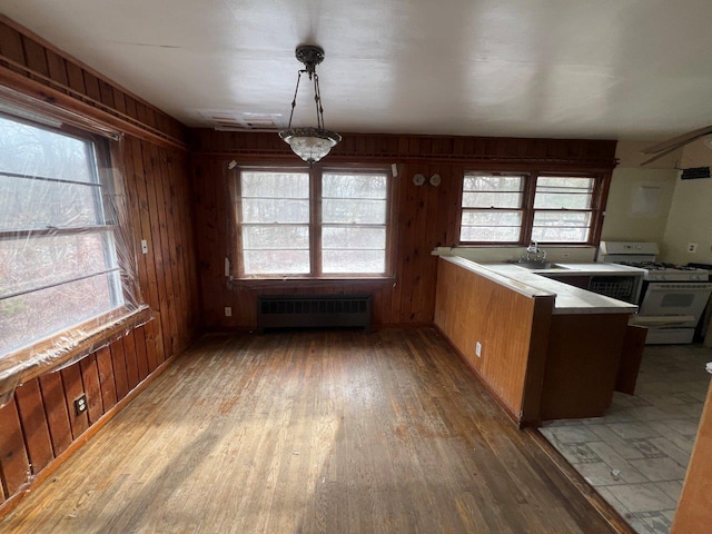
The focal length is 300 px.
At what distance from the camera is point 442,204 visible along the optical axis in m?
3.51

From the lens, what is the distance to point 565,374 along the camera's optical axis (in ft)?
6.64

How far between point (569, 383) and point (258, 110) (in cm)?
313

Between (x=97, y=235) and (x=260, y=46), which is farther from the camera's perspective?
(x=97, y=235)

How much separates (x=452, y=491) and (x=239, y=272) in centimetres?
286

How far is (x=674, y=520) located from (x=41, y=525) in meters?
2.50

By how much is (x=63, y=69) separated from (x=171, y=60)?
0.57 meters

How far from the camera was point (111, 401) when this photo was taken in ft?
6.86

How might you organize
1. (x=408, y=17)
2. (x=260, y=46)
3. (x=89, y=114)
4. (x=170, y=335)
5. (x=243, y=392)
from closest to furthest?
(x=408, y=17) < (x=260, y=46) < (x=89, y=114) < (x=243, y=392) < (x=170, y=335)

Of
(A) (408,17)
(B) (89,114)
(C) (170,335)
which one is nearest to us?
(A) (408,17)

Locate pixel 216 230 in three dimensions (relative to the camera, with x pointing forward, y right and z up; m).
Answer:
(3.36, -1.54, 0.40)

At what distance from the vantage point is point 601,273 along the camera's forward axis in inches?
121

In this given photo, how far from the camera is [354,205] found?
3477 mm

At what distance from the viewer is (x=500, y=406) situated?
7.38 feet

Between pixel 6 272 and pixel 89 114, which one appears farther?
pixel 89 114

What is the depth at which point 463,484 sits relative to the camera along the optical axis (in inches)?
63.6

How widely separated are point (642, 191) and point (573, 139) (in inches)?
43.6

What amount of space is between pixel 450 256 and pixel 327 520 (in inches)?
109

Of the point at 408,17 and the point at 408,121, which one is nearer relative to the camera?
the point at 408,17

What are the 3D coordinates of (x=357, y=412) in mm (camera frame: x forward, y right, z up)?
(2188, 12, -1044)

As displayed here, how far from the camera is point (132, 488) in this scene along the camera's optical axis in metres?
1.56

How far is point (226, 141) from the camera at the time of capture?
3203 mm

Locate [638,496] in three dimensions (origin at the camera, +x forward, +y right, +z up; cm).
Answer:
(153, 142, -116)
